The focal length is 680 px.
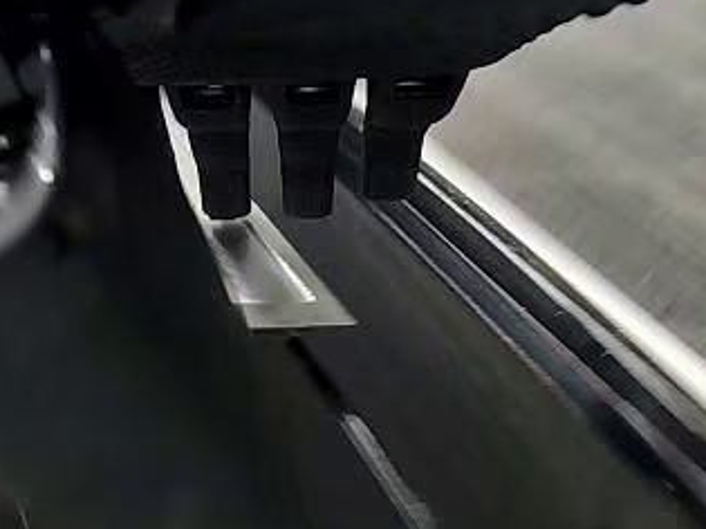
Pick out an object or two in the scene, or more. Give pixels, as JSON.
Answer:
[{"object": "dishwasher door", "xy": [469, 489]}]

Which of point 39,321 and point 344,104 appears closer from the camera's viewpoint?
point 39,321

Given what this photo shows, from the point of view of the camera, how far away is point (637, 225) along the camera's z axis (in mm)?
672

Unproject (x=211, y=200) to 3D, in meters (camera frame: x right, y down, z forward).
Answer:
(-0.030, -0.014, 0.141)

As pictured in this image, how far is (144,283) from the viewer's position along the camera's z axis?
6.4 centimetres

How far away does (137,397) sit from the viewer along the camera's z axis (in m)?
0.07

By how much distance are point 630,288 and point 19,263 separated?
68.7 centimetres

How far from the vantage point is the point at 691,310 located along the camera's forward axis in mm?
640

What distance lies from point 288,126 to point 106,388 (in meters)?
0.07

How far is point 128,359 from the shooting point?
6.5cm

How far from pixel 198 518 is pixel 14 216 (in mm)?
54

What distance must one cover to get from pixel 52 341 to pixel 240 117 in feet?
0.24

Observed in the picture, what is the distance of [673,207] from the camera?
2.137 feet

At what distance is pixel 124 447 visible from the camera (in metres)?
0.07

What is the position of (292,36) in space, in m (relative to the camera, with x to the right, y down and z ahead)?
(-0.006, -0.023, 0.066)

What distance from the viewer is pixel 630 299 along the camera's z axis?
670 mm
